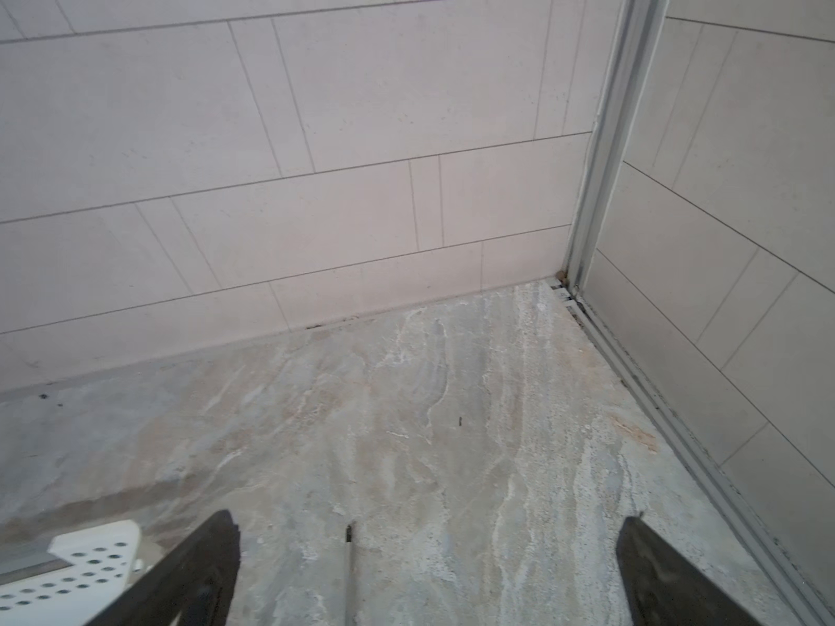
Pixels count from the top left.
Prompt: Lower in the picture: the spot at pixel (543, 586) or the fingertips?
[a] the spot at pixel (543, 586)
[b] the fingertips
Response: [a]

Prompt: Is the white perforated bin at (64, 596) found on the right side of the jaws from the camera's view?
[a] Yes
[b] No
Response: [b]

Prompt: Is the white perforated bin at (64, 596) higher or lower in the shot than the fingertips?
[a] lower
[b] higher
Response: [a]

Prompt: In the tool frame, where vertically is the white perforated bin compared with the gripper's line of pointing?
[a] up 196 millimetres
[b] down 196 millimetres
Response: [b]

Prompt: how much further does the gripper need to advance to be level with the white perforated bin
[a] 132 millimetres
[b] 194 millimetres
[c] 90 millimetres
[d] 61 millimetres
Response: [c]

